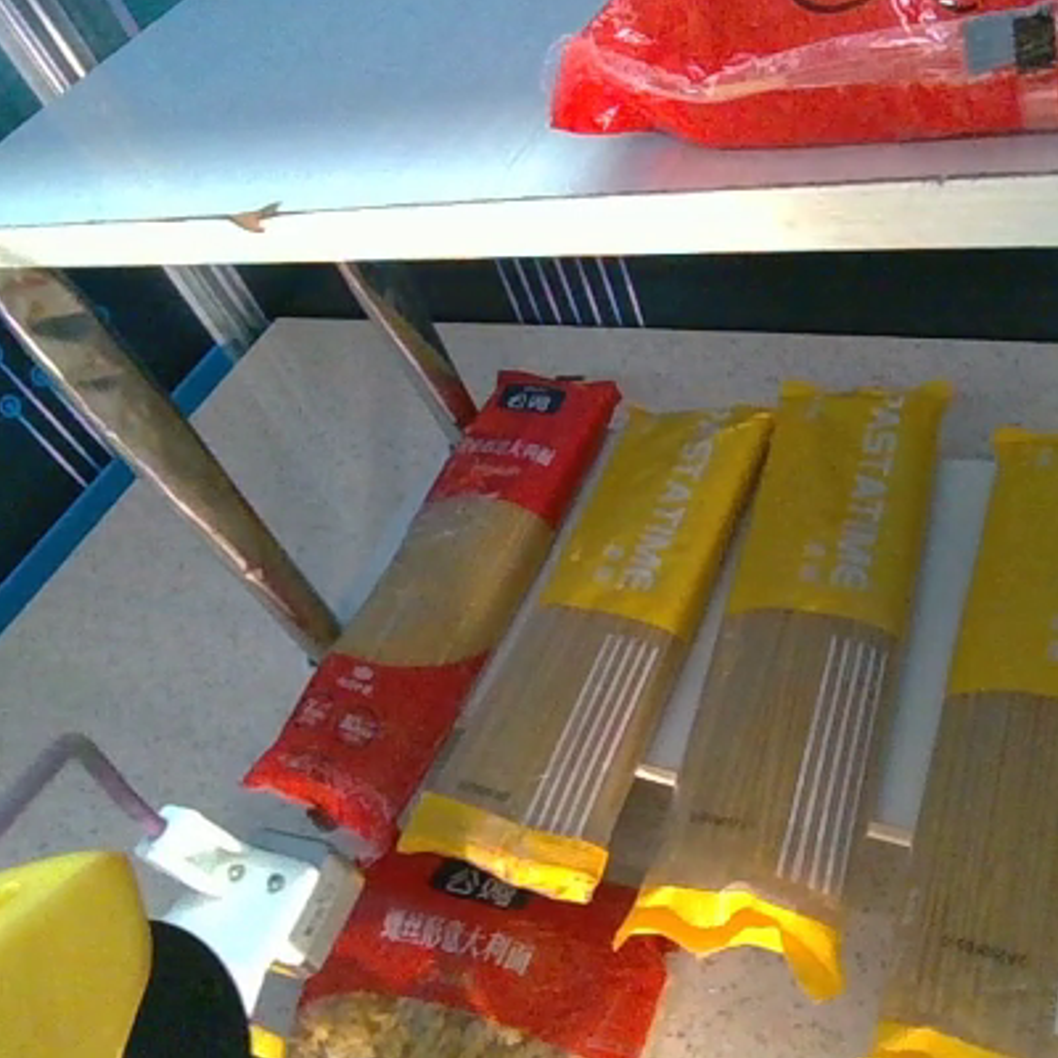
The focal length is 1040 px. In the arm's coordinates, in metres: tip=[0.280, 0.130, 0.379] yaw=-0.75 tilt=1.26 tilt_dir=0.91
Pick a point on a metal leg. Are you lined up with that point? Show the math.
Metal leg: pixel (48, 316)
Going straight down, the gripper lands: below the image
Gap right in the image ≈ -0.242 m
Gap up in the image ≈ 0.292 m
Image right, in the arm's axes = (cos(yaw), sin(yaw)) = (cos(-0.75), sin(-0.75)) = (0.732, -0.682)
Image up, in the arm's axes = (-sin(yaw), cos(yaw)) = (0.682, 0.732)
Move = gap right × image right + gap up × image up = -0.242 × (0.732, -0.682) + 0.292 × (0.682, 0.732) = (0.022, 0.379) m
New position = tip + move = (0.280, 0.130) + (0.022, 0.379) = (0.302, 0.509) m
Length of the move = √(0.022² + 0.379²) = 0.380 m
Lined up (within 0.02 m)? 0.380 ≥ 0.02, so no
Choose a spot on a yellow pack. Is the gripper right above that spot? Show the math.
Yellow pack: pixel (781, 752)
Going straight down, the gripper lands: below the image
Gap right in the image ≈ -0.013 m
Gap up in the image ≈ 0.182 m
Image right, in the arm's axes = (cos(yaw), sin(yaw)) = (cos(-0.75), sin(-0.75)) = (0.732, -0.682)
Image up, in the arm's axes = (-sin(yaw), cos(yaw)) = (0.682, 0.732)
Move = gap right × image right + gap up × image up = -0.013 × (0.732, -0.682) + 0.182 × (0.682, 0.732) = (0.115, 0.142) m
New position = tip + move = (0.280, 0.130) + (0.115, 0.142) = (0.395, 0.272) m
Length of the move = √(0.115² + 0.142²) = 0.183 m
Lined up (within 0.02 m)? 0.183 ≥ 0.02, so no
